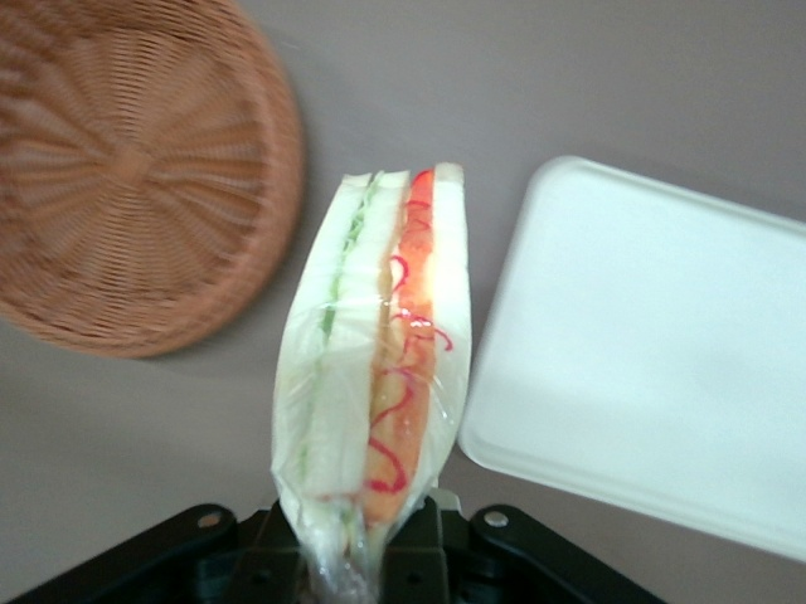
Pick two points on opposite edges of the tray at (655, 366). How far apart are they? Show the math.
Actual span ≈ 27.2 cm
Edges: (626, 508), (718, 198)
Span in pixels = sqrt((718 - 626)^2 + (508 - 198)^2) = 323 px
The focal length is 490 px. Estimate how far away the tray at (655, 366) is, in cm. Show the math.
Distance from the camera = focal length * actual span / span in pixels = 490 * 27.2 / 323 = 41.3 cm
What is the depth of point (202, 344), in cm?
42.2
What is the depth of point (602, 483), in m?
0.422
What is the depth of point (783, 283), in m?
0.397
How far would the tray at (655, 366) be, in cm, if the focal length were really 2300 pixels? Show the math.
Distance from the camera = focal length * actual span / span in pixels = 2300 * 27.2 / 323 = 193.7 cm
